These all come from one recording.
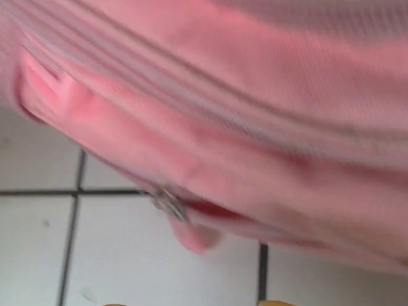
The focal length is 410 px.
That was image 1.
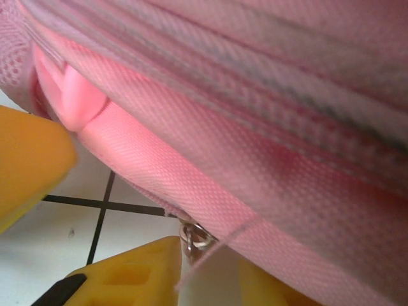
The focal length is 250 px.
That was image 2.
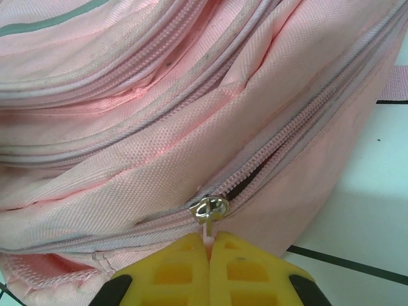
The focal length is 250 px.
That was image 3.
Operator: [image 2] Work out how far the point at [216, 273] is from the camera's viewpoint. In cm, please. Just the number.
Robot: 10.4
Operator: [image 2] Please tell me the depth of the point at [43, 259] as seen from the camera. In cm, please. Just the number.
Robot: 13.8
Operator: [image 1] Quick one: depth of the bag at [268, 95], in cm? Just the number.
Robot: 9.9
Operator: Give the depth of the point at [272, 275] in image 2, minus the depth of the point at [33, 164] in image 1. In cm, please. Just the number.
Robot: -17.0
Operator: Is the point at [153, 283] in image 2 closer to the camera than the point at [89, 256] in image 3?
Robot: yes
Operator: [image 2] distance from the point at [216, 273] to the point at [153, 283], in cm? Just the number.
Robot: 5.0
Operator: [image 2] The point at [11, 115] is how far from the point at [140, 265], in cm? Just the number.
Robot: 5.4
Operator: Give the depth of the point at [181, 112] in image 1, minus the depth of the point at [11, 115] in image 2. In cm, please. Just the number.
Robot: 4.6
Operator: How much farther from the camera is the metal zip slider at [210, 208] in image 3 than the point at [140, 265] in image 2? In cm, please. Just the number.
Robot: 2.0
